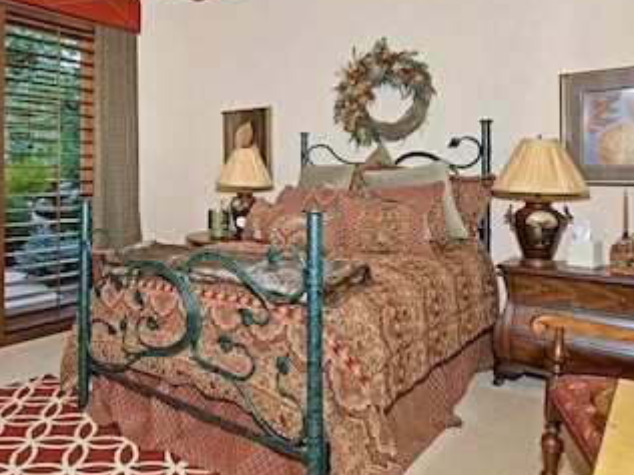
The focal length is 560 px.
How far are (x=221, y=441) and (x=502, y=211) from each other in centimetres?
255

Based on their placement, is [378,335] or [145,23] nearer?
[378,335]

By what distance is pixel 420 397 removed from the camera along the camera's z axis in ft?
9.33

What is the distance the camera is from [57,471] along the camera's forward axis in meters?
2.29

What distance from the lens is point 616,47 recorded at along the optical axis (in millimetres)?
3610

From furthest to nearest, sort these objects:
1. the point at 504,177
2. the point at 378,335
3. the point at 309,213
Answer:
the point at 504,177 → the point at 378,335 → the point at 309,213

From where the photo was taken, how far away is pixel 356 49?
446 centimetres

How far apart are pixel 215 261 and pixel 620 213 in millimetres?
2613

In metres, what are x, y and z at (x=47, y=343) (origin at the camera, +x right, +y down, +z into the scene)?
(-2.03, 0.80, 4.00)

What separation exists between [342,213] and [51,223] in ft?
7.46

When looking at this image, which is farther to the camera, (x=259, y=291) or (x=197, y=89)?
(x=197, y=89)

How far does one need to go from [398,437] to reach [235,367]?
2.73 ft

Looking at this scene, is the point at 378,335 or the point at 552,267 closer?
the point at 378,335

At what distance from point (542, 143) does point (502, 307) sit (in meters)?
1.13

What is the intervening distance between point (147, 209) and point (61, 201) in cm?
96

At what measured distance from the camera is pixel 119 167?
14.9 feet

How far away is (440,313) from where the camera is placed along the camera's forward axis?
2.93 m

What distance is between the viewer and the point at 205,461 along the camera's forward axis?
240cm

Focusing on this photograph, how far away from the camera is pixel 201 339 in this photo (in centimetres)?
229

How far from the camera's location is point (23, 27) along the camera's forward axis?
375 cm

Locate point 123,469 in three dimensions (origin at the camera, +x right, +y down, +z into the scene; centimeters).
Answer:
(-82, 96, 234)

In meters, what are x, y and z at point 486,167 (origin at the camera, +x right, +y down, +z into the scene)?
(1.12, -0.51, 4.05)

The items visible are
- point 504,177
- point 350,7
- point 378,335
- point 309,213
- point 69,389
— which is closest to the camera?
point 309,213
